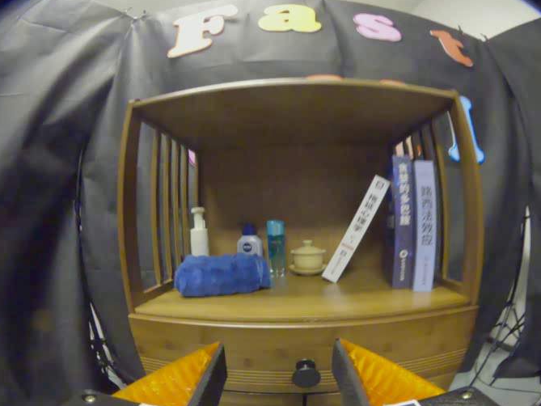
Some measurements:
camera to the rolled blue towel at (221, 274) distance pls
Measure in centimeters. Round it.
Somewhere near 43 centimeters.
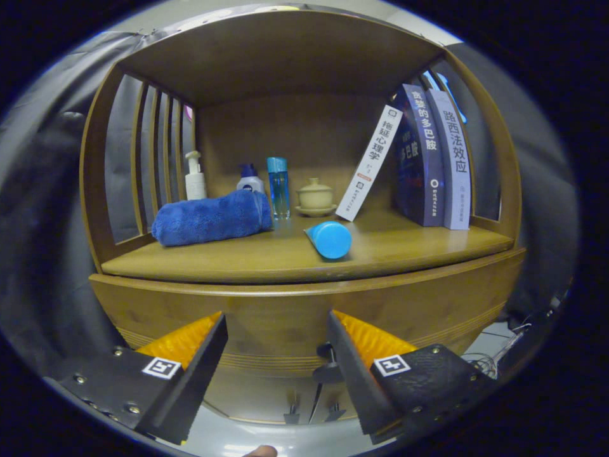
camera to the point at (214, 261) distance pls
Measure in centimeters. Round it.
Somewhere near 18 centimeters.
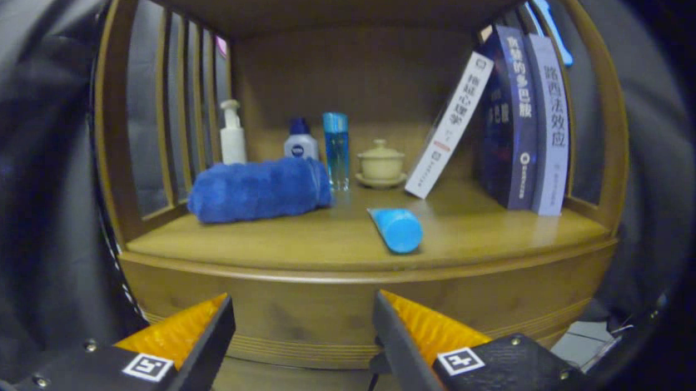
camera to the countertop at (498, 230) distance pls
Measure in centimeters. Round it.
Somewhere near 24 centimeters.
